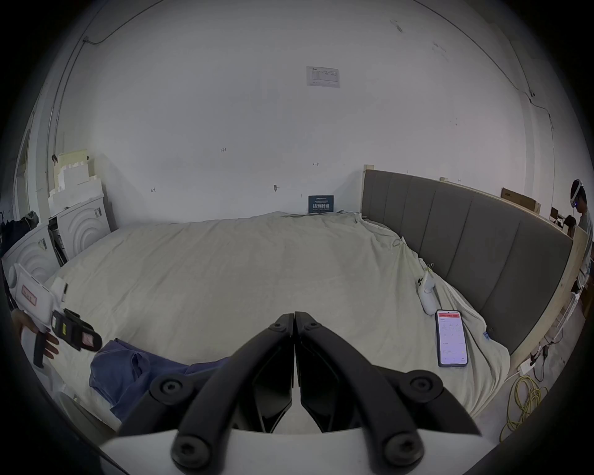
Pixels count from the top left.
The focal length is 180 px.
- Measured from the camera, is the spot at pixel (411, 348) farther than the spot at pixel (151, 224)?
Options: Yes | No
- No
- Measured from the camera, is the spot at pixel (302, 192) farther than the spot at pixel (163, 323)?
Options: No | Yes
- Yes
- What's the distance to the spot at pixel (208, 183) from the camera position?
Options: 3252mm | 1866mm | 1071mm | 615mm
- 1071mm
